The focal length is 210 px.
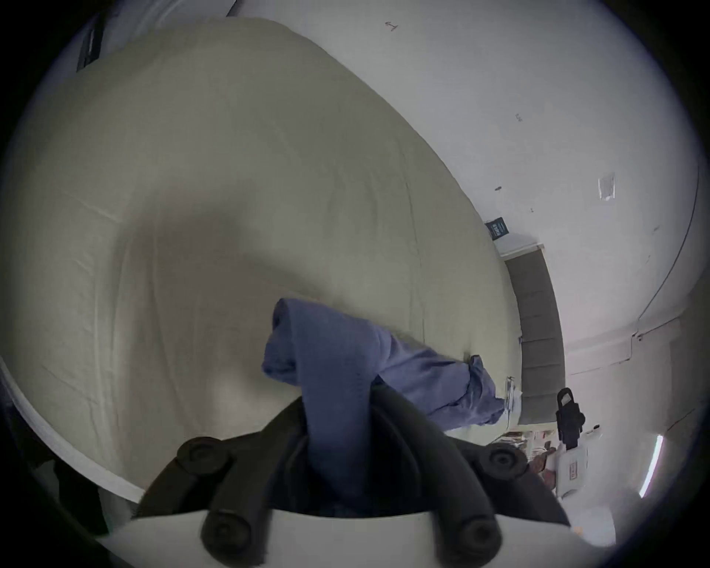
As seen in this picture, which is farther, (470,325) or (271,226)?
(470,325)

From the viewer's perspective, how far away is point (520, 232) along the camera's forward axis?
1136 mm

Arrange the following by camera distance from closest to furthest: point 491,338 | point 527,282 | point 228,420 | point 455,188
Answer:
point 228,420
point 491,338
point 455,188
point 527,282

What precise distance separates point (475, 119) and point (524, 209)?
667 millimetres

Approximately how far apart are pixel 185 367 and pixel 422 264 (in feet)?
1.272

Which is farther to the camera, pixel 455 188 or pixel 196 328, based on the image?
pixel 455 188

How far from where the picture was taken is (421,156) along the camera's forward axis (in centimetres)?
63.9

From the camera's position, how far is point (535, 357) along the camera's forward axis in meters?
0.866

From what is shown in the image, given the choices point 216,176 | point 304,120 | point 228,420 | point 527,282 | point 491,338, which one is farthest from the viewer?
point 527,282

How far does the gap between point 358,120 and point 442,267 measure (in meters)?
0.405

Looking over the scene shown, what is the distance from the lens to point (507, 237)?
1.207 meters

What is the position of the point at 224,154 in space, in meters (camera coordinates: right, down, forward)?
(-0.150, -0.149, 0.180)

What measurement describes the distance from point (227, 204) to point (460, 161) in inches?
42.88

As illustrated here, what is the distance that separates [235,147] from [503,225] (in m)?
1.479

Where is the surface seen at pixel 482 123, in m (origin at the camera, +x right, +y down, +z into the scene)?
(0.570, -0.729, 0.647)

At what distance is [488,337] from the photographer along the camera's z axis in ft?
1.942

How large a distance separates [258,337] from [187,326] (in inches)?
2.52

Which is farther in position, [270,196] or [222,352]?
[270,196]

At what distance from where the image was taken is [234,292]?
16.6 cm

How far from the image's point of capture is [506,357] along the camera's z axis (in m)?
0.752

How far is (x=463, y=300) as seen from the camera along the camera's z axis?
0.500 meters

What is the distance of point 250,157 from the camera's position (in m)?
0.203

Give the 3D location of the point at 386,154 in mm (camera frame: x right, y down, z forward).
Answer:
(75, -312, 436)
